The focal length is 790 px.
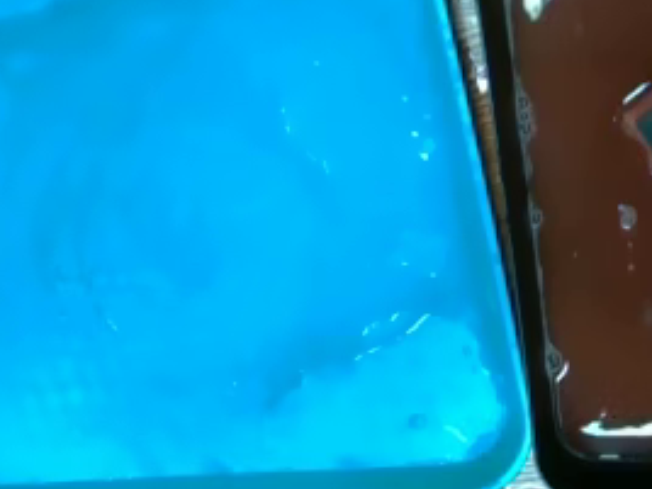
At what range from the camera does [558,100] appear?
0.331 m

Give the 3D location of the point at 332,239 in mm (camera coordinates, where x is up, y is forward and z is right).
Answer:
(3, 388, 4)

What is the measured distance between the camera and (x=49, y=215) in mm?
441

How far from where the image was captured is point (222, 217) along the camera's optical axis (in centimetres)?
40.5

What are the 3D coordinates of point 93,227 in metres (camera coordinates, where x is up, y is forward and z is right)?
(0.010, 0.434, -0.125)

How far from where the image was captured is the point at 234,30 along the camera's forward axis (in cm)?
37.2

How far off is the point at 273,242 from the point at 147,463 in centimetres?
16.9

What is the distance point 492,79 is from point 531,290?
9.8 cm

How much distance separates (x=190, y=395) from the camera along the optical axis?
0.446 metres

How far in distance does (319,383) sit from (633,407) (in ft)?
0.509

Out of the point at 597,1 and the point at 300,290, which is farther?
the point at 300,290

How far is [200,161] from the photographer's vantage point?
1.310 ft

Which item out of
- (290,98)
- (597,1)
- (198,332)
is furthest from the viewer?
(198,332)

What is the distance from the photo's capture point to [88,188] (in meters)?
0.428

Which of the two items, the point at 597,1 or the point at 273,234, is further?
the point at 273,234

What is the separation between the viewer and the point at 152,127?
403 mm

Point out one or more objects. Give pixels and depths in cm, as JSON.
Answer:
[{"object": "tray", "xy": [147, 208], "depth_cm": 41.9}]

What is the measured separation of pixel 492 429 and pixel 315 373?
9.4cm
